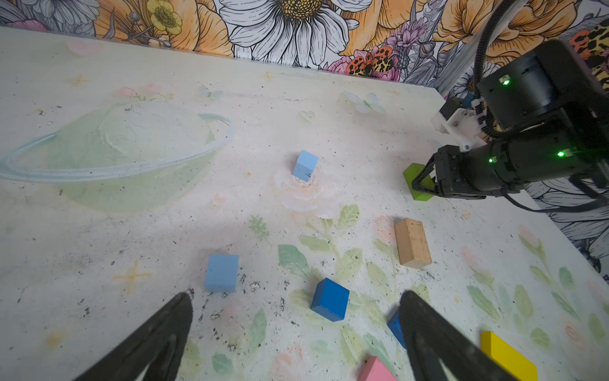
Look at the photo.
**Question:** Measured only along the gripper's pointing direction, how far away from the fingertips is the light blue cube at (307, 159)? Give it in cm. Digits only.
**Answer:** 25.6

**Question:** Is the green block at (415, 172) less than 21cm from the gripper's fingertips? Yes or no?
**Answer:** No.

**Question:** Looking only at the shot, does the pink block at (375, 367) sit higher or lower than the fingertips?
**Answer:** Lower.

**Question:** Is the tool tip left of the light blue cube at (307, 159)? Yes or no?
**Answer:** Yes.

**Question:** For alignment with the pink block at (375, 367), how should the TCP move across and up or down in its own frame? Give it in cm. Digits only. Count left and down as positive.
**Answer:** -8.3, 17.2

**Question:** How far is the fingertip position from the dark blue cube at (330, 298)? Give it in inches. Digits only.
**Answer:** 6.3

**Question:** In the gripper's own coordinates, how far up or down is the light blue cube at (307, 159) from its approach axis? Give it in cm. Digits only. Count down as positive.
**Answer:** 3.2

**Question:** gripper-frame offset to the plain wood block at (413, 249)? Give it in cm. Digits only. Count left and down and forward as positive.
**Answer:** -16.6, 12.3, 16.5

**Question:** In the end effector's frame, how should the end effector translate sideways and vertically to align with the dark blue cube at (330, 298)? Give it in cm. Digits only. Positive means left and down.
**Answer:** -3.9, 12.2

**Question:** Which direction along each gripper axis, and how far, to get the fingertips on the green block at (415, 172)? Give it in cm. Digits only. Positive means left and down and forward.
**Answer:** -23.1, 7.8, 31.0

